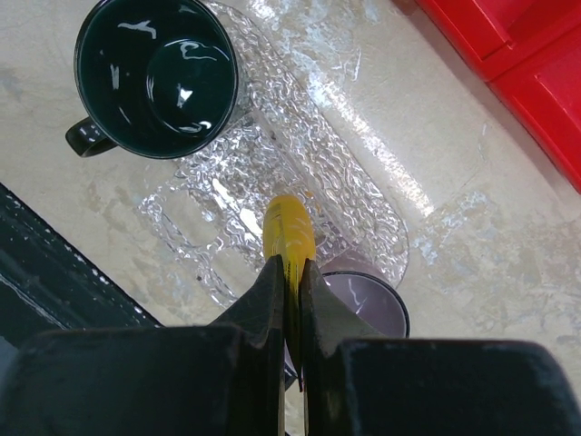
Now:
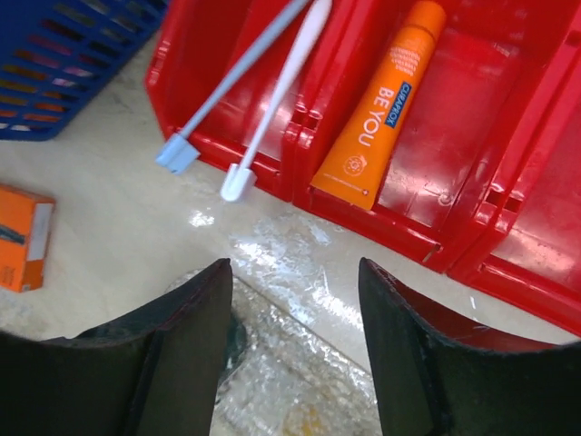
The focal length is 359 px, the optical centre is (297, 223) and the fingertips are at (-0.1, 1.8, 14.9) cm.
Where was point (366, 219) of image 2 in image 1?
out of view
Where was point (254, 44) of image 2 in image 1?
out of view
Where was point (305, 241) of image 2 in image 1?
[352, 11]
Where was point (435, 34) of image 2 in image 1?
out of view
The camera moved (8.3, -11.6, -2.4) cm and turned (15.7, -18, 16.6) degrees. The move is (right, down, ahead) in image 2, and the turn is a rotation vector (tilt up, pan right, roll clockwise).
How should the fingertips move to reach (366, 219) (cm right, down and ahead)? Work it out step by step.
Match in image 1: out of view, so can't triangulate
Depth ≈ 24.8 cm
Right of the camera = (x − centre x) × depth / focal length = (366 − 297) × 24.8 / 359 = 4.8 cm
Down from the camera = (y − centre y) × depth / focal length = (219 − 223) × 24.8 / 359 = -0.3 cm
From the fingertips = (right, down, depth) − fingertips = (4.8, -0.3, 24.8) − (-0.1, 1.8, 14.9) = (4.9, -2.1, 9.9) cm
Between the fingers? no
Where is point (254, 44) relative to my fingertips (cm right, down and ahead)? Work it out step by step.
Match in image 1: out of view, so can't triangulate
Depth ≈ 27.8 cm
Right of the camera ≈ -3.4 cm
Down from the camera ≈ -14.0 cm
From the fingertips = (right, down, depth) − fingertips = (-3.4, -14.0, 27.8) − (-0.1, 1.8, 14.9) = (-3.3, -15.8, 12.9) cm
Between the fingers? no
